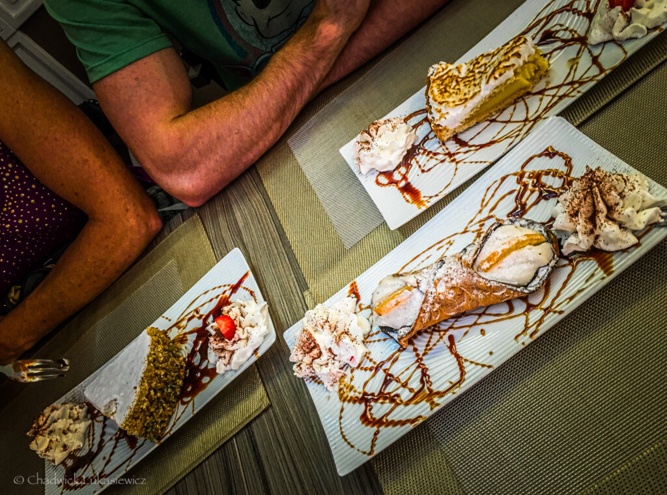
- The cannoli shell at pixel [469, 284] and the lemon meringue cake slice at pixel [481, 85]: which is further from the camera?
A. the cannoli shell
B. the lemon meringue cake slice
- B. the lemon meringue cake slice
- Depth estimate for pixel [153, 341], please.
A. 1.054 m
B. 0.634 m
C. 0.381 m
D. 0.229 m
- C. 0.381 m
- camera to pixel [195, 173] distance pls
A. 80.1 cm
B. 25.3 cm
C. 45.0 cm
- C. 45.0 cm
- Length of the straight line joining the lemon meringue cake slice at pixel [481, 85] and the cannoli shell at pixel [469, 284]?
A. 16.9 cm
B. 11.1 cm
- A. 16.9 cm
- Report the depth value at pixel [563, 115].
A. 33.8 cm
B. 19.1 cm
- A. 33.8 cm
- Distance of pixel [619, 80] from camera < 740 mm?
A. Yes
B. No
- A. Yes
